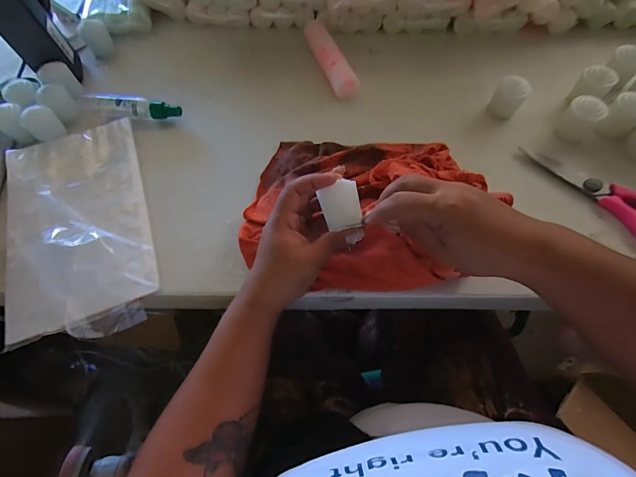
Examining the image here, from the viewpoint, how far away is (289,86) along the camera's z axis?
503 millimetres

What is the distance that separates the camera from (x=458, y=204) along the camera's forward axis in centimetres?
24.9

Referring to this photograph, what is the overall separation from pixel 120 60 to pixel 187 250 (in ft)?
1.243

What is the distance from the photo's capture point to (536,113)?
0.447 metres

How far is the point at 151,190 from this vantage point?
1.379 feet

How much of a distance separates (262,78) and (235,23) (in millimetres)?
124

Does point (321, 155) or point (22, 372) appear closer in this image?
point (321, 155)

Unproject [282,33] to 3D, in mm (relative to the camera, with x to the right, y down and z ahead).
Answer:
(-58, -334, 555)

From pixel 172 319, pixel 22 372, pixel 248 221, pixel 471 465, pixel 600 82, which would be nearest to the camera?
pixel 471 465

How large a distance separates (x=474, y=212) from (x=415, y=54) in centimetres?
38.5

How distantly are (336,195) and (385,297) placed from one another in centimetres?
11.5

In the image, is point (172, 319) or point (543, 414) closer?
point (543, 414)

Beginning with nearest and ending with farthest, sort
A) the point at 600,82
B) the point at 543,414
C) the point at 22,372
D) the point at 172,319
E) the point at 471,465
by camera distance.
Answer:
the point at 471,465
the point at 600,82
the point at 543,414
the point at 172,319
the point at 22,372

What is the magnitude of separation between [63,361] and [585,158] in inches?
54.99

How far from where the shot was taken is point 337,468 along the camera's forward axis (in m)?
0.223

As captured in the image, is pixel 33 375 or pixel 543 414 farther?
pixel 33 375

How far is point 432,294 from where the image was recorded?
34.6cm

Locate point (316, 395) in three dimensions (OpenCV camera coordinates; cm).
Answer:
(-0.2, 20.4, 44.3)

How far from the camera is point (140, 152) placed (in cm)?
44.6

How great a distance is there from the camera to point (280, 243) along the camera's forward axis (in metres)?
0.301

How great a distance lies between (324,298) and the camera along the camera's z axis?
14.05 inches

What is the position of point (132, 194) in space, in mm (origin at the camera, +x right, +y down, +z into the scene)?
(-226, -54, 415)

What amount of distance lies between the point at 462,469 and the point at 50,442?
129.7cm
